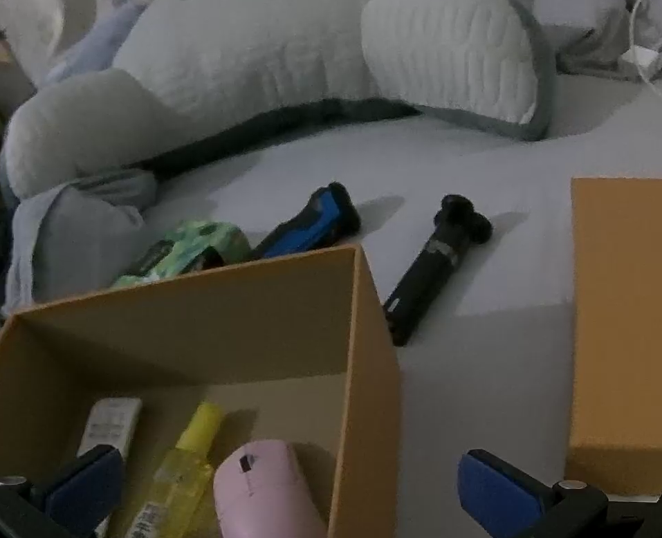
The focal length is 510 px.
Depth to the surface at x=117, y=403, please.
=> About 14.6 in
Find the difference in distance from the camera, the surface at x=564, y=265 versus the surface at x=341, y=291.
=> About 3.2 in
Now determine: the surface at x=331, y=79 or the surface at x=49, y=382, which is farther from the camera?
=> The surface at x=331, y=79
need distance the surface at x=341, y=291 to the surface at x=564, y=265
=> About 7.8 in
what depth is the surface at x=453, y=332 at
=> About 14.4 in
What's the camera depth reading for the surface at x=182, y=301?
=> About 12.8 in
